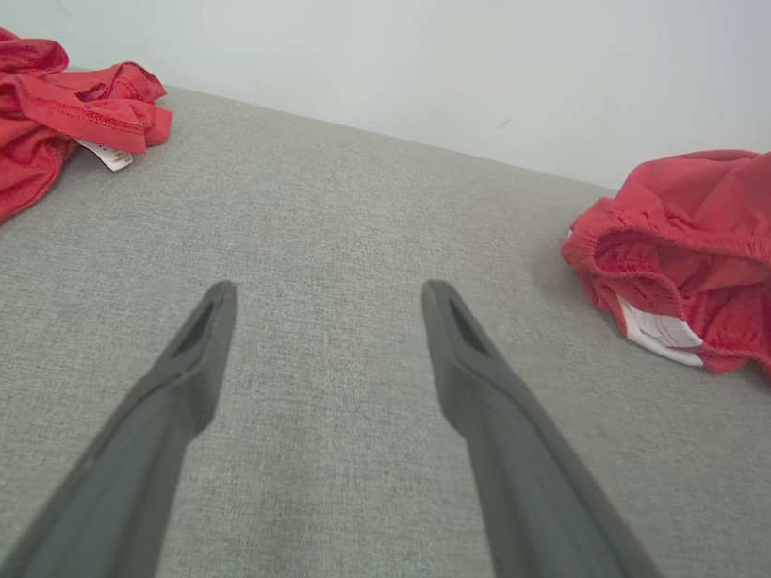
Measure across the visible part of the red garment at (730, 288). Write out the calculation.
Physical size ≈ 13.4 cm
Endpoints: (717, 150), (738, 367)
Apparent size = √((738 - 717)² + (367 - 150)²) = 218 px
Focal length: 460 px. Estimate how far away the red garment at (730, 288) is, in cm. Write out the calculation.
Distance = focal length × physical size / apparent size = 460 × 13.4 / 218 = 28.3 cm
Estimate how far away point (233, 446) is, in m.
0.184
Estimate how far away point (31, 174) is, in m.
0.249
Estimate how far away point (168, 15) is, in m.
0.547
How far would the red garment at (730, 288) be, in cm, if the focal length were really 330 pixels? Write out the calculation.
Distance = focal length × physical size / apparent size = 330 × 13.4 / 218 = 20.3 cm
